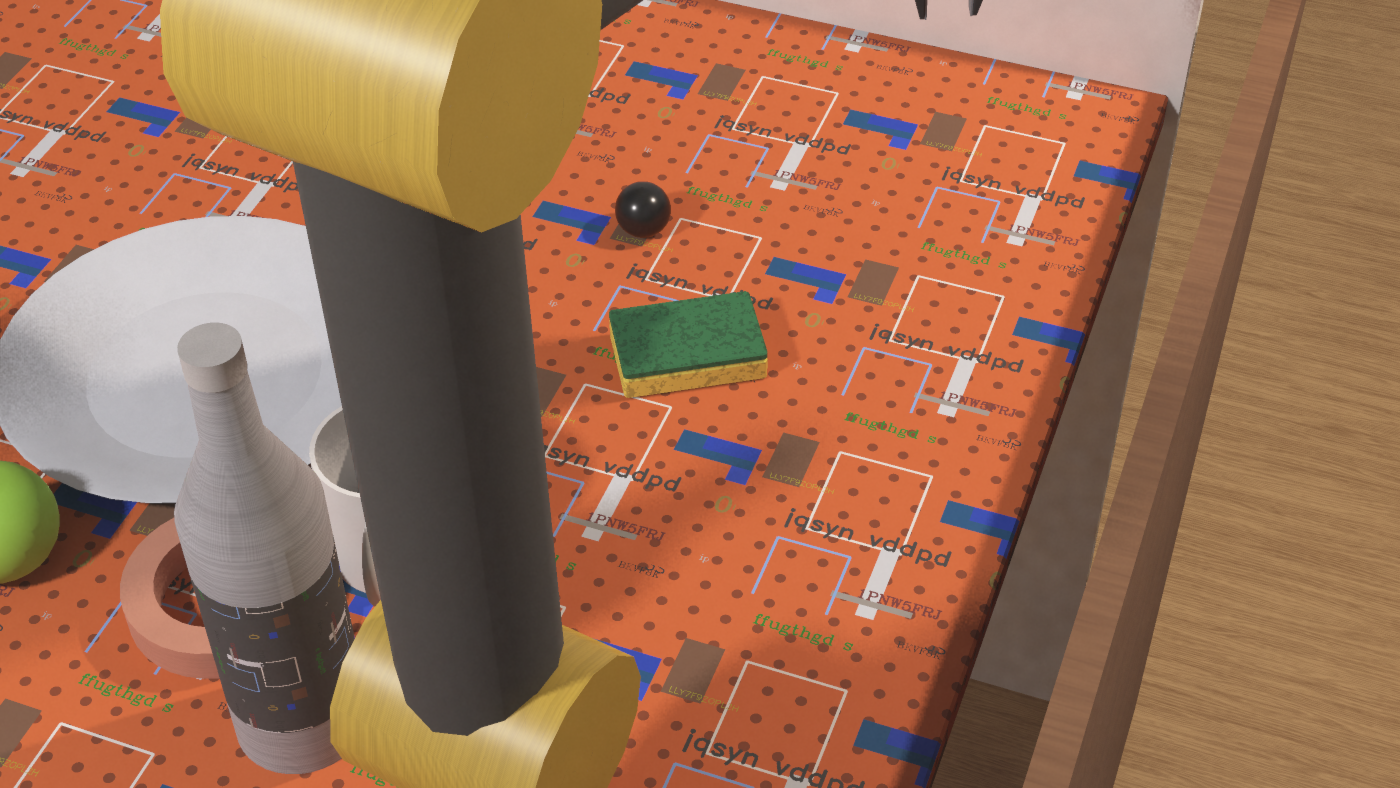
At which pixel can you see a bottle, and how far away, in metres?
[260, 564], 1.038 metres

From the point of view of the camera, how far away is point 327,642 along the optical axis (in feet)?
3.631

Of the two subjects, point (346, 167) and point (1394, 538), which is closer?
point (346, 167)

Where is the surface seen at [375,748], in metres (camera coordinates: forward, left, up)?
(0.965, 0.151, -0.164)

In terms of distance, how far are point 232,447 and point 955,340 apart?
567mm

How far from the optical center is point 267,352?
139.7 centimetres

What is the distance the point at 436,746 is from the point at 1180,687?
1.375 meters

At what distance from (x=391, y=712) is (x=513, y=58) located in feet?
1.267

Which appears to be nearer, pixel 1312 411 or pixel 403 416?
pixel 403 416

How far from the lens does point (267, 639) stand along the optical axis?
108.0 cm

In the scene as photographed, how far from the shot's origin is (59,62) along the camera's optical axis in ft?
5.349

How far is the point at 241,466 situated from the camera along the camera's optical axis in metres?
1.015

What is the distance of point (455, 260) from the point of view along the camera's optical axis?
73.6 cm

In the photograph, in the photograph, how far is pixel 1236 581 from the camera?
2262mm

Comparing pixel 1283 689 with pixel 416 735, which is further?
pixel 1283 689

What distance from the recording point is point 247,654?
109.0cm

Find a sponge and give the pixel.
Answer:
[687, 344]

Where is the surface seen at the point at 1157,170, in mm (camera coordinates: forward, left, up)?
(1641, -361, 176)

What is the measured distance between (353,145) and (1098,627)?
1.686 feet
